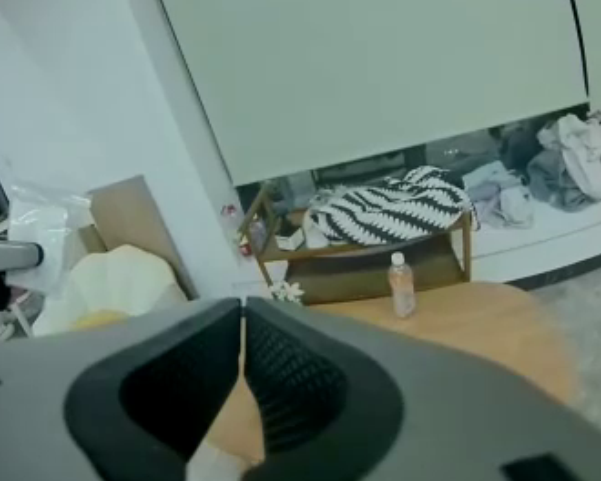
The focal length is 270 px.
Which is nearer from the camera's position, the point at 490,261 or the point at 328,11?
the point at 328,11

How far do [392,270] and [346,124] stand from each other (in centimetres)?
67.6

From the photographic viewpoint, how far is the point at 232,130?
123.2 cm

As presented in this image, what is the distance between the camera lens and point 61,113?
45.13 inches

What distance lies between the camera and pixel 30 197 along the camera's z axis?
204 millimetres

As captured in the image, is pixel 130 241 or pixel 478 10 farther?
pixel 130 241

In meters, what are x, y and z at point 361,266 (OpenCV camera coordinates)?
(0.239, 0.106, 1.123)

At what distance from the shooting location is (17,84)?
1.08m

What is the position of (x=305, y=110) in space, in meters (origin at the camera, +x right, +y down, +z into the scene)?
(0.034, -0.560, 1.119)

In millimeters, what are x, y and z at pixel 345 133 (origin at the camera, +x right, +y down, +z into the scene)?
(206, -454, 1152)

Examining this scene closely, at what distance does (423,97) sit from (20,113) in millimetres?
2527

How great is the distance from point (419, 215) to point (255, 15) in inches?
39.65

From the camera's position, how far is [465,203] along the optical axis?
2.551 ft

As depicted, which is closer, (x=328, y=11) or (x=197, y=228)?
(x=328, y=11)

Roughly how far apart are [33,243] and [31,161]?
2.19m

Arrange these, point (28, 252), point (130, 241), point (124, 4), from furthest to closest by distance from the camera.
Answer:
1. point (130, 241)
2. point (124, 4)
3. point (28, 252)

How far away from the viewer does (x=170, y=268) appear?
4.902 ft

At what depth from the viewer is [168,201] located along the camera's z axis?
1312 mm

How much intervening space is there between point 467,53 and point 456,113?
24.5cm

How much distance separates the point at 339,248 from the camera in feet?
2.86

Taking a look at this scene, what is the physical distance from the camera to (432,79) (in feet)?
3.13

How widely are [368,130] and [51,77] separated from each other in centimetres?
180.4

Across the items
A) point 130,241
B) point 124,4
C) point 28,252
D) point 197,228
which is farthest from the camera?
point 130,241
